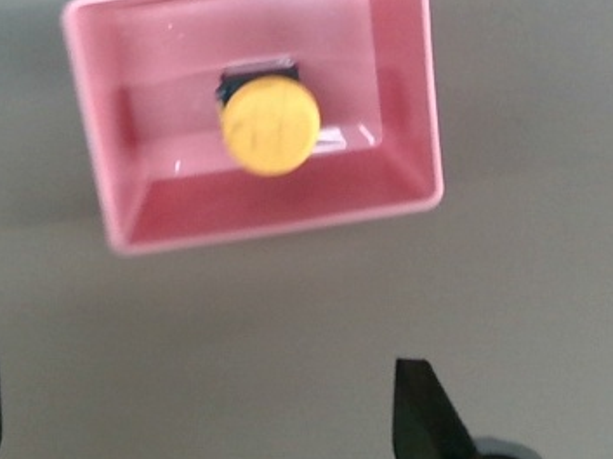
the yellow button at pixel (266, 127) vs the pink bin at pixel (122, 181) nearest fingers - the yellow button
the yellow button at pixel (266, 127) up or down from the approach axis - up
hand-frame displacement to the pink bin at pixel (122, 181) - left: 0.045 m; up: 0.020 m; forward: 0.147 m
